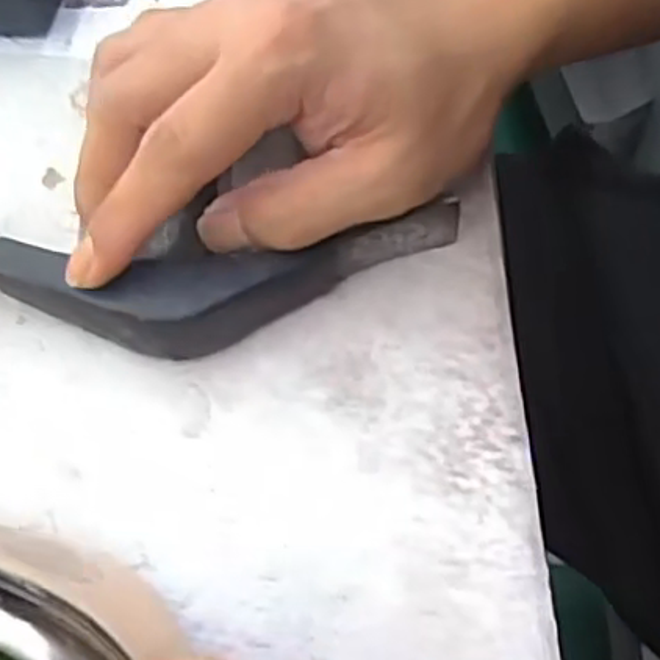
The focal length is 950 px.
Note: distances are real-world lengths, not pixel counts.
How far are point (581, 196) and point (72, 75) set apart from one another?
0.868 ft

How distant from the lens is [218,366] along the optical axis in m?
0.297

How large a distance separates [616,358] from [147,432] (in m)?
0.285

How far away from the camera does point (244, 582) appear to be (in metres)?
0.272

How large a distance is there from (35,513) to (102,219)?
8.6 cm

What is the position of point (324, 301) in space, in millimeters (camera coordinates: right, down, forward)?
(-2, -10, 305)

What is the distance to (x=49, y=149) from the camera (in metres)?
0.333

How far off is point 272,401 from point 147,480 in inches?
1.71

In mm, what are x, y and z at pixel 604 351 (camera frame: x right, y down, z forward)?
(137, 9, 495)

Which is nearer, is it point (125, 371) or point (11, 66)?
point (125, 371)

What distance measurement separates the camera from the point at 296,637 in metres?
0.266

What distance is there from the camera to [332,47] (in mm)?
257

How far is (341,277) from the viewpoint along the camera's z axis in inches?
12.13

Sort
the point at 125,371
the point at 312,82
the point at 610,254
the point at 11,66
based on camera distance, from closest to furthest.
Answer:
1. the point at 312,82
2. the point at 125,371
3. the point at 11,66
4. the point at 610,254

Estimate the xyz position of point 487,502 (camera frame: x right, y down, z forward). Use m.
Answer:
(0.044, 0.048, 0.279)

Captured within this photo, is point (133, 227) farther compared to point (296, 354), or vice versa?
point (296, 354)

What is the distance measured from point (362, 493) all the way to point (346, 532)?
0.012 meters

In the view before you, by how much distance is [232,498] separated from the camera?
282 mm

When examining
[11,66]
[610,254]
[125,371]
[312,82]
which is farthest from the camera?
[610,254]

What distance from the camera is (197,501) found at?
0.281 m

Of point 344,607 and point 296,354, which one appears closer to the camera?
point 344,607

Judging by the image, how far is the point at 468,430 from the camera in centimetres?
28.8

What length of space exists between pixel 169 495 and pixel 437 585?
3.10 inches
